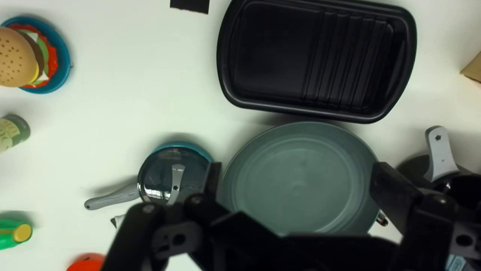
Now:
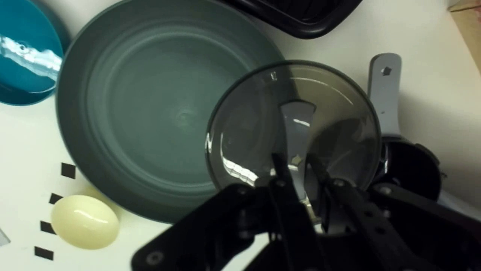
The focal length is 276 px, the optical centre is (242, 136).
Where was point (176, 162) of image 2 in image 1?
[296, 219]
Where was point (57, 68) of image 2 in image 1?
hidden
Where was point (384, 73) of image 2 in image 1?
[437, 138]
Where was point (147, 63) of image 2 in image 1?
[267, 163]
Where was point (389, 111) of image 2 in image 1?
[446, 158]
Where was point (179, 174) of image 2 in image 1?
[299, 227]
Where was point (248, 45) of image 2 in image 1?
[334, 136]
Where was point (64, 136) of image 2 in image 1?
hidden
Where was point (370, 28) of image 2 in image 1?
[411, 99]
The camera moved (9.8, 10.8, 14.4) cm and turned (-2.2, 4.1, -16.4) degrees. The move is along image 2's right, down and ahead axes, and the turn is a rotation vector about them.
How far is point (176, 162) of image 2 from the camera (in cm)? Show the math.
In image 1: (296, 219)
Lens distortion: small
Without the rotation = (296, 219) rotated by (2.2, -4.1, 16.4) degrees = (252, 216)
Disparity in x = 252 - 176 = 76 px
Pixels from centre = 252 - 242 = 10 px
Depth = (focal length * move right - pixels from centre * move ahead) / disparity = (276 * 9.8 - 10 * 14.4) / 76 = (2704.8 - 144) / 76 = 2560.8 / 76 = 33.7 cm
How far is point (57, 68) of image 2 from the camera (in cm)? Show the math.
In image 1: hidden, so can't triangulate
Depth by eye ~ 29.5 cm
